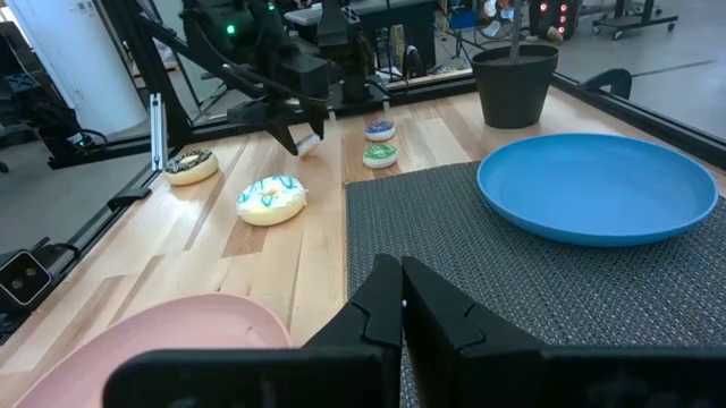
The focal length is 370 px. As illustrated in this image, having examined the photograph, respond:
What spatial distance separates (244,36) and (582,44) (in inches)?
170.03

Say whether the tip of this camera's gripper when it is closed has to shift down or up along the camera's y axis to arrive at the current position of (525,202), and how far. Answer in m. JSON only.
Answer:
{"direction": "up", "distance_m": 0.025}

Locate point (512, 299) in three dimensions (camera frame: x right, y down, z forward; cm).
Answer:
(11.6, 7.1, 28.7)

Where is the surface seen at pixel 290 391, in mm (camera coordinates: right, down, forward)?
(-7, 18, 37)

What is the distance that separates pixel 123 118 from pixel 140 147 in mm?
3036

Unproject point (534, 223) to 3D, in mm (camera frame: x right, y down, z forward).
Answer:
(147, 13, 316)

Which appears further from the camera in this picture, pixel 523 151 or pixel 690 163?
pixel 523 151

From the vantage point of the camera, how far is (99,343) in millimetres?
283

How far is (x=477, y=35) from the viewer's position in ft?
11.82

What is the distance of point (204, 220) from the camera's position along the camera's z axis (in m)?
0.47

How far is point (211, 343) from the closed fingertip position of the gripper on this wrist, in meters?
0.24

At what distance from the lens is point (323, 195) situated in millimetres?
476

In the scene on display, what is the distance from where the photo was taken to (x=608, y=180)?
1.288 feet

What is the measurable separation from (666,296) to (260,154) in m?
0.57

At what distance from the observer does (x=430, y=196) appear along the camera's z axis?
0.43 meters

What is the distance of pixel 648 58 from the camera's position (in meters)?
3.03

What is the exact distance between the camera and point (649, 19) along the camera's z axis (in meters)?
3.60

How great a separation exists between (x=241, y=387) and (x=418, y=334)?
5.4cm

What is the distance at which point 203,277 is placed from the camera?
1.223 feet

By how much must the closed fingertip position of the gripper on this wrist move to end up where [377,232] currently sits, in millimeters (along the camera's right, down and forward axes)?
(4, 7, 280)

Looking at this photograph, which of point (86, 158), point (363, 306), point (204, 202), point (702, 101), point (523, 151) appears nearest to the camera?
point (363, 306)

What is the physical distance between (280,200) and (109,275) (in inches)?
7.97

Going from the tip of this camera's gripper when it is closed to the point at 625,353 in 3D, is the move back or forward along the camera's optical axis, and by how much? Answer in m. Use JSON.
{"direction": "back", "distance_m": 0.073}

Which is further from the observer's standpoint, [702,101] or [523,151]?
[702,101]

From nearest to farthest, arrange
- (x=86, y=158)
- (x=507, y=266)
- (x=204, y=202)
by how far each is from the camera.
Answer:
1. (x=507, y=266)
2. (x=204, y=202)
3. (x=86, y=158)

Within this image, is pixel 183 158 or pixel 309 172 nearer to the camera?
pixel 309 172

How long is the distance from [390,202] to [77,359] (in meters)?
0.32
